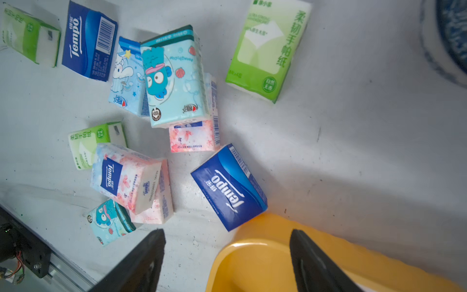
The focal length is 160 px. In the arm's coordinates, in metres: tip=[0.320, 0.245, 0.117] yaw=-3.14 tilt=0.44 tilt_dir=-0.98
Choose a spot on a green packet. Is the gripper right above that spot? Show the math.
Green packet: at (274, 26)
Where the gripper would land: (246, 193)
Gap right in the image: about 0.022 m
Gap up in the image: about 0.139 m
Image right, in the arm's axes = (cos(yaw), sin(yaw)) = (cos(-3.14), sin(-3.14)) = (-1.000, -0.002)
Image up, in the arm's axes = (-sin(yaw), cos(yaw)) = (0.002, -1.000)
Move = gap right * image right + gap up * image up = 0.022 * (-1.000, -0.002) + 0.139 * (0.002, -1.000) = (-0.022, -0.139) m
Goal = tip + move = (0.320, 0.245) + (-0.022, -0.139) = (0.298, 0.106) m
Distance to move = sqrt((-0.022)^2 + (-0.139)^2) = 0.141 m
Lined up (within 0.02 m)? 0.141 >= 0.02, so no
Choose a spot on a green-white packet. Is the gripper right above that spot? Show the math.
Green-white packet: at (39, 46)
Where the gripper would land: (246, 193)
Gap right in the image: about -0.298 m
Gap up in the image: about 0.166 m
Image right, in the arm's axes = (cos(yaw), sin(yaw)) = (cos(-3.14), sin(-3.14)) = (-1.000, -0.002)
Image up, in the arm's axes = (-sin(yaw), cos(yaw)) = (0.002, -1.000)
Move = gap right * image right + gap up * image up = -0.298 * (-1.000, -0.002) + 0.166 * (0.002, -1.000) = (0.298, -0.165) m
Goal = tip + move = (0.320, 0.245) + (0.298, -0.165) = (0.618, 0.080) m
Distance to move = sqrt(0.298^2 + (-0.165)^2) = 0.341 m
Lined up (within 0.02 m)? 0.341 >= 0.02, so no
